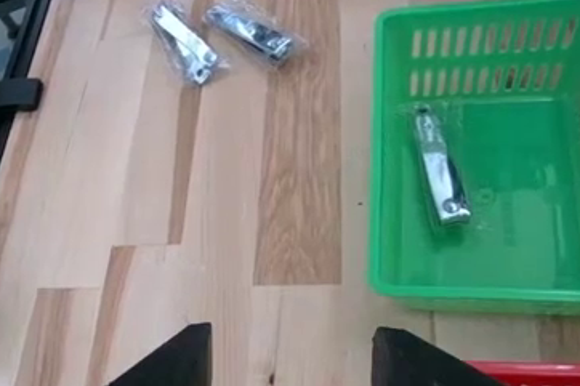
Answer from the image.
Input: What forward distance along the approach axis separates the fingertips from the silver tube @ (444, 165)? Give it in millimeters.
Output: 169 mm
